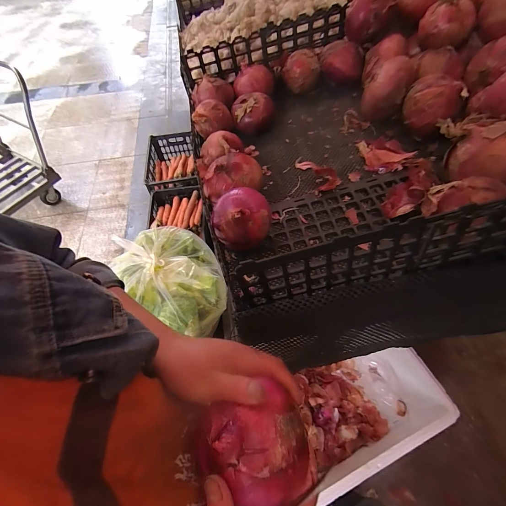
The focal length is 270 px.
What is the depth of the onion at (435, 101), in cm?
46.6
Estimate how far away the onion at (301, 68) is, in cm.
63.7
